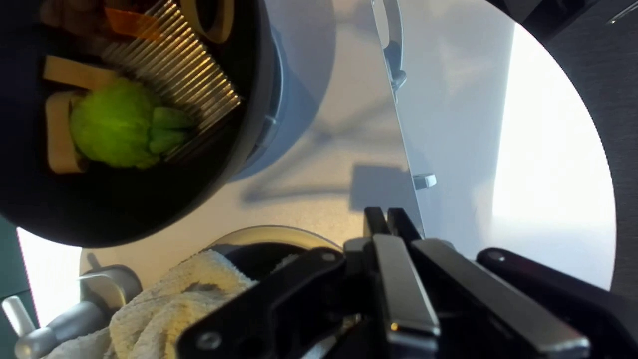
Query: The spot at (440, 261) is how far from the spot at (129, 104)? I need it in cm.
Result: The real-world distance between the spot at (129, 104) and the spot at (440, 261) is approximately 17 cm.
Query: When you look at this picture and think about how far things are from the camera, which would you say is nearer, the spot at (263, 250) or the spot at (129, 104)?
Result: The nearer to the camera, of the spot at (263, 250) and the spot at (129, 104), is the spot at (129, 104).
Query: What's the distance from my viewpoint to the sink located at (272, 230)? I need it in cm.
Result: Along the camera's viewing axis, the sink located at (272, 230) is 24 cm out.
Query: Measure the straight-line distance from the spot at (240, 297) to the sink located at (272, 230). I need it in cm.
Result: Measured point to point, the spot at (240, 297) and the sink located at (272, 230) are 15 cm apart.
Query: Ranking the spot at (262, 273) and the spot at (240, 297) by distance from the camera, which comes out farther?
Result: Between the spot at (240, 297) and the spot at (262, 273), the one that lies farther from the camera is the spot at (262, 273).
